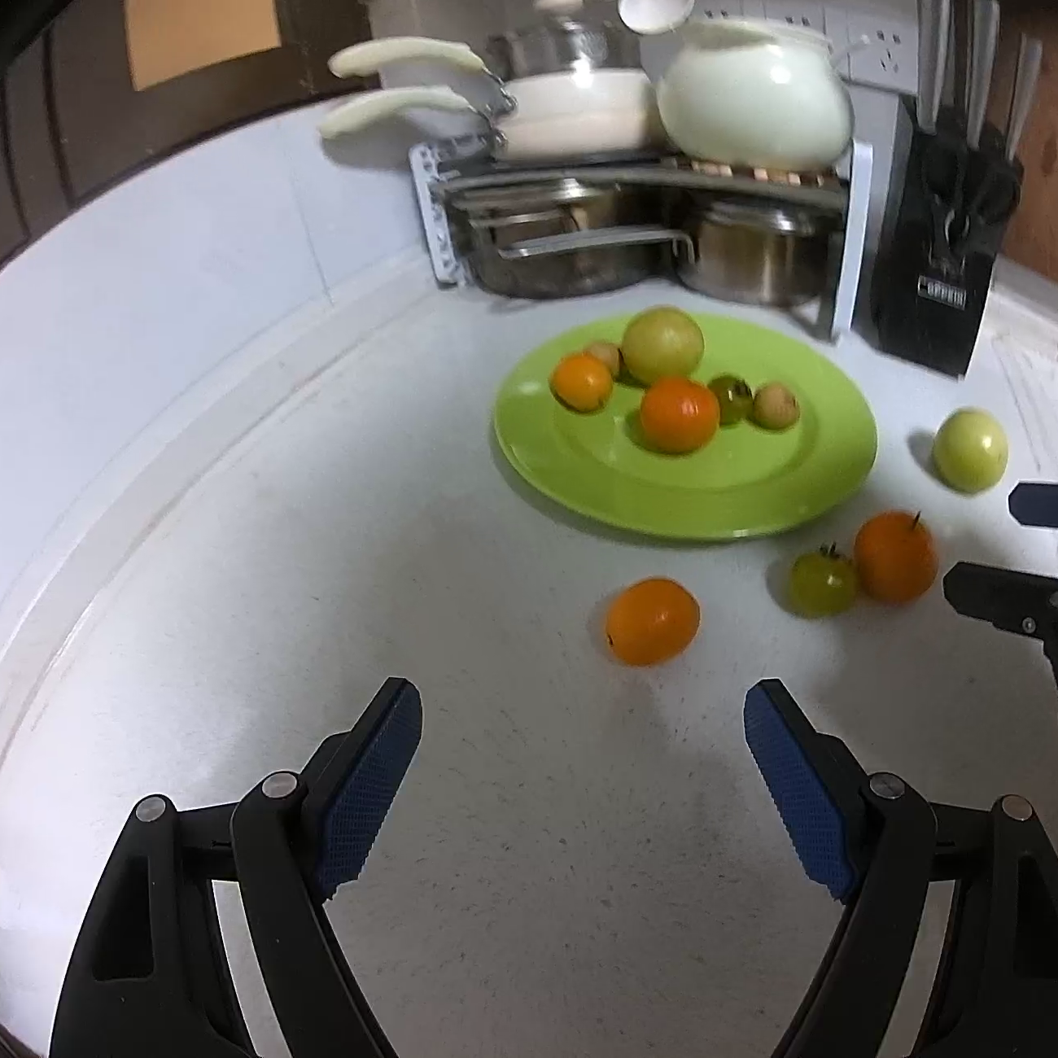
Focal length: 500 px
Prompt: Which vertical rule-of-thirds line is the green plate near (753, 483) nearer to: left or right?
[1] right [2] left
Response: 1

Prompt: If one sentence says the green plate near (753, 483) is not left of centre and another says the green plate near (753, 483) is not right of centre, which sentence is wrong, the first or the second?
[1] the second [2] the first
Response: 1

